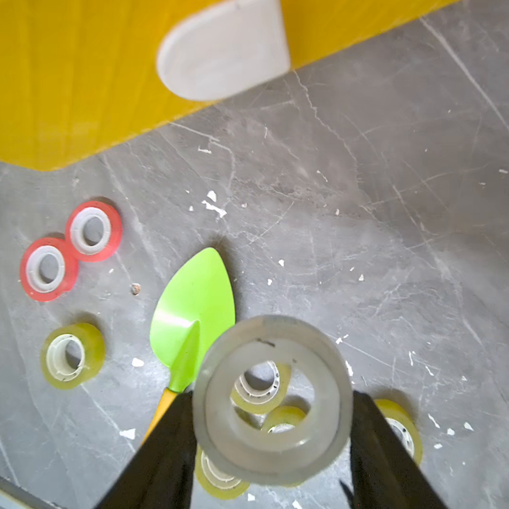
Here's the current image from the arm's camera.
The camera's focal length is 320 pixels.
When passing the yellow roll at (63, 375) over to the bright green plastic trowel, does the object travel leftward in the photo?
No.

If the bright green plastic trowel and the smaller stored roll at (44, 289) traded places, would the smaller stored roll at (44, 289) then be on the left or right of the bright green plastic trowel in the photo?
Right.

